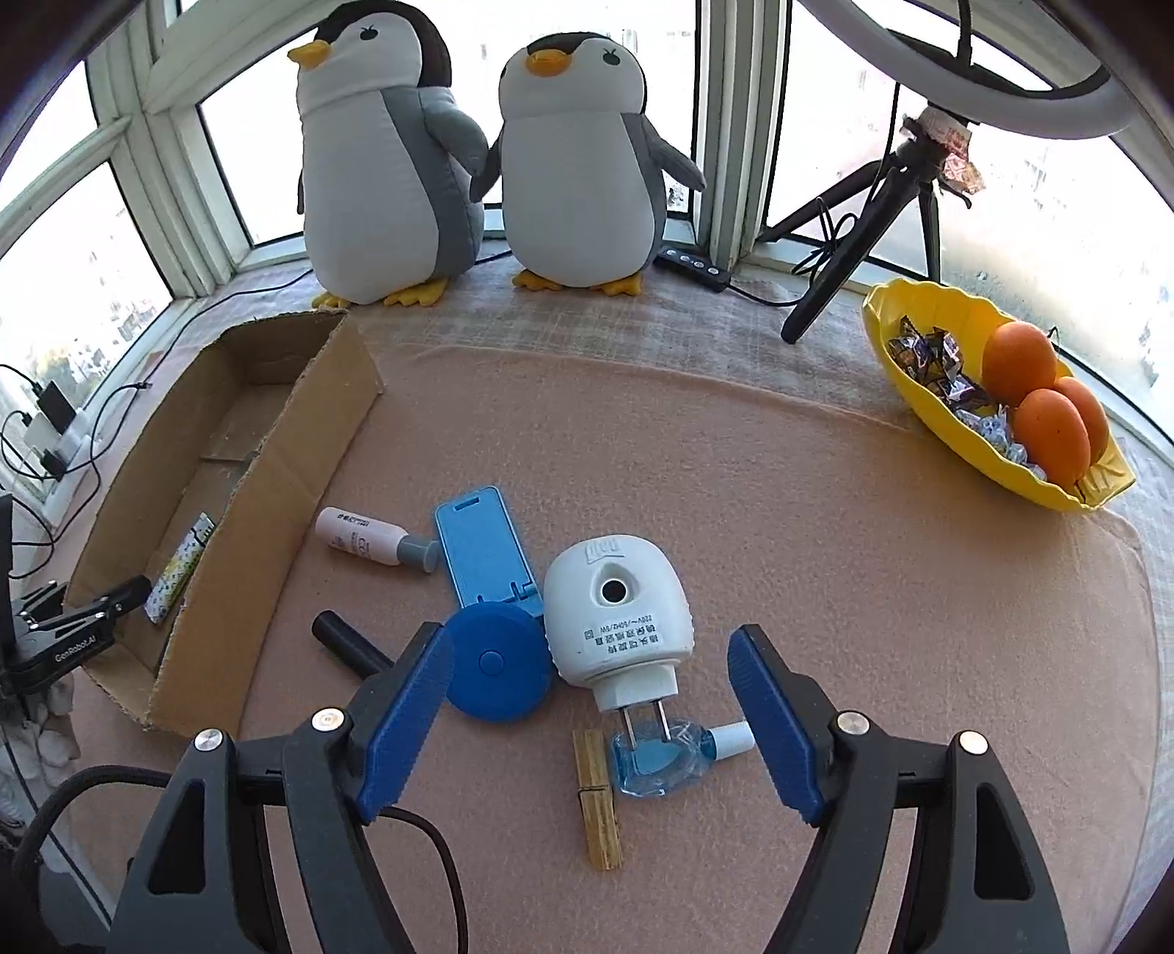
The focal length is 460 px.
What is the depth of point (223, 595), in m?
0.158
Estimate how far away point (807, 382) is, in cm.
27.0
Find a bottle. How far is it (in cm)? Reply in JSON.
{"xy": [664, 756], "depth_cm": 15.2}
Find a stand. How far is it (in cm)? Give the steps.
Location: (480, 550)
Edge pixels: (449, 574), (522, 546)
Size in the image = √((522 - 449)² + (574 - 546)²) = 78 px
Real size ≈ 3.7 cm
Distance = focal length × real size / size in the image = 460 × 3.7 / 78 = 21.8 cm
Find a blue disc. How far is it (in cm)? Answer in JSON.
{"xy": [495, 664], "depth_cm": 17.0}
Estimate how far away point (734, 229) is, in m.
0.307
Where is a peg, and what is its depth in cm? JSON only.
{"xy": [598, 800], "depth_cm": 14.6}
